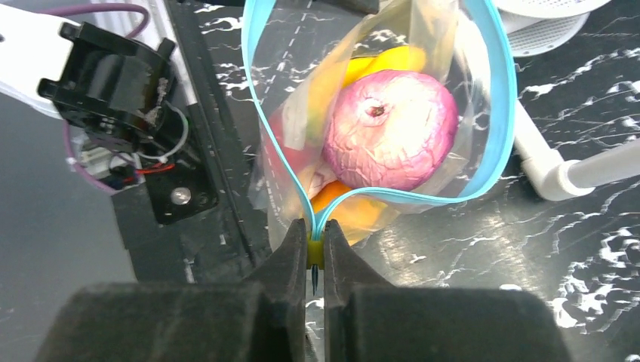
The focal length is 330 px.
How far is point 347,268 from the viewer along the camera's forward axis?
8.8 centimetres

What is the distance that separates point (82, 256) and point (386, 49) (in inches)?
16.32

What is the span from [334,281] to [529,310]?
51 millimetres

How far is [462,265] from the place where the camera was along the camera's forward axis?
33.3 centimetres

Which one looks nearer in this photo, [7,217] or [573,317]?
[573,317]

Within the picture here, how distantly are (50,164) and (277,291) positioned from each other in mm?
430

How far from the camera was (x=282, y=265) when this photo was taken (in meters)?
0.09

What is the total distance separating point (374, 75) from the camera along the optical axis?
17.8 centimetres

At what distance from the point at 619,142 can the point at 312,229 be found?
0.41 meters

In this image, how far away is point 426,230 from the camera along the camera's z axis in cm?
34.2

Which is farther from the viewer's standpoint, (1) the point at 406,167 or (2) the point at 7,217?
(2) the point at 7,217

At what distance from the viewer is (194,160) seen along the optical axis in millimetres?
369

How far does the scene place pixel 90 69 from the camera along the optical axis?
0.24 metres

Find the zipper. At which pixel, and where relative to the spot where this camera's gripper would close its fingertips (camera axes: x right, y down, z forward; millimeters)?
(511, 99), offset (95, -61, 10)

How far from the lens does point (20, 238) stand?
0.36 metres

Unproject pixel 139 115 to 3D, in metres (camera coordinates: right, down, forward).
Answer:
(-0.143, -0.054, 0.256)

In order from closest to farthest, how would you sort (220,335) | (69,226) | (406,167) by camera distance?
(220,335) → (406,167) → (69,226)

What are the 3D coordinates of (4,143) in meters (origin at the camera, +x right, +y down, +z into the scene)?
(-0.374, -0.048, 0.383)
